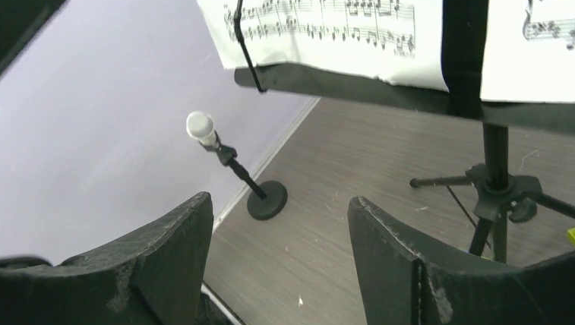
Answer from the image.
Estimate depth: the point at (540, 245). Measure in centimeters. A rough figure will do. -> 51 cm
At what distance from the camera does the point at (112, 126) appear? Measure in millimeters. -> 696 mm
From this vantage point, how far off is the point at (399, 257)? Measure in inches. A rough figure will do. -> 3 in
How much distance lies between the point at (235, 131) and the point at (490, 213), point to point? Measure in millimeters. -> 691 mm
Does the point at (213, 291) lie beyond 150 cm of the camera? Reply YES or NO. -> NO
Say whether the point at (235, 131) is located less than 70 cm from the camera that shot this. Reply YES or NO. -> NO
